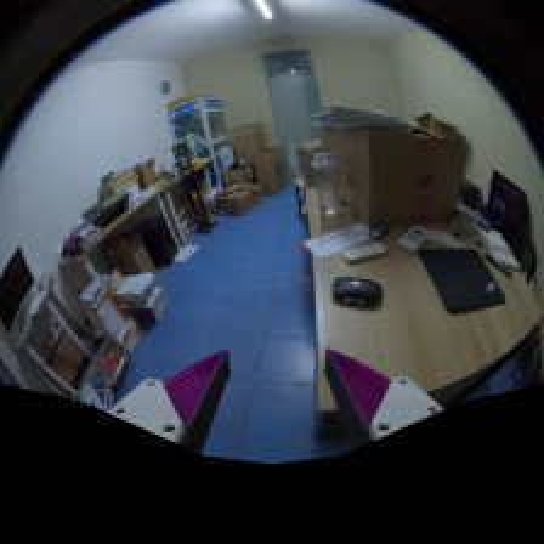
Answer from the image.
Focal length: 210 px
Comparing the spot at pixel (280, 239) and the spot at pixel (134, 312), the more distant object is the spot at pixel (280, 239).
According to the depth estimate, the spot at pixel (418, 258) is 18 inches from the camera.
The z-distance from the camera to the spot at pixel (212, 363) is 5 inches.
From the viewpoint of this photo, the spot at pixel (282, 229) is 86 inches away.
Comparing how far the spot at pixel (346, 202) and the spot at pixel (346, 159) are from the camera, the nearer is the spot at pixel (346, 159).
